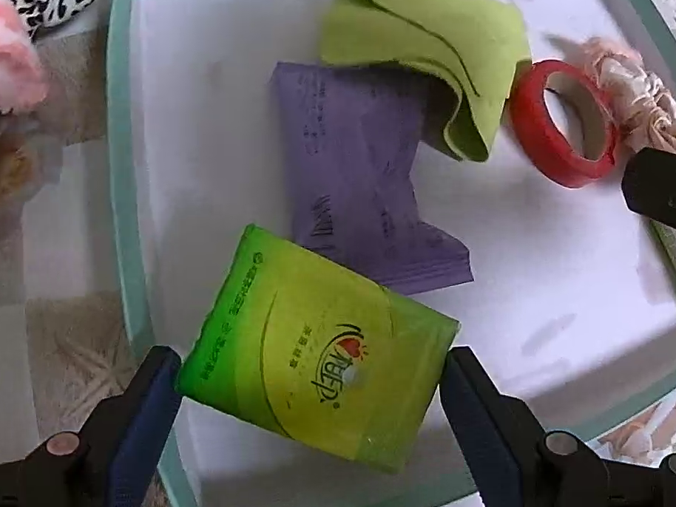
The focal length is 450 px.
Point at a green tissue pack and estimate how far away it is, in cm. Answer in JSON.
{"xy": [308, 350], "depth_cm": 10.6}
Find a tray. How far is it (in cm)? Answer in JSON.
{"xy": [570, 314], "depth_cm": 16.1}
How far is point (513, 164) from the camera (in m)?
0.176
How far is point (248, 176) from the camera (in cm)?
16.3
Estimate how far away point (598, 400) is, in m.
0.152
